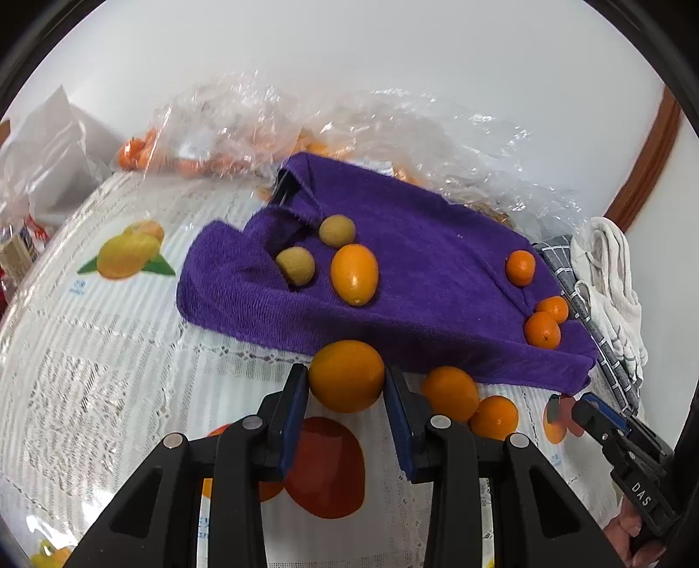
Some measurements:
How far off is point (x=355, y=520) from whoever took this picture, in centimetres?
9.7
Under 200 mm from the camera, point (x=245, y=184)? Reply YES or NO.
NO
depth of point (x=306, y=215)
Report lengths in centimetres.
18.7
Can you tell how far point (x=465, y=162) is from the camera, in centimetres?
30.5
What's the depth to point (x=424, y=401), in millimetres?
89
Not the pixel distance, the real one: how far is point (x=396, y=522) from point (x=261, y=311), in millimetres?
126
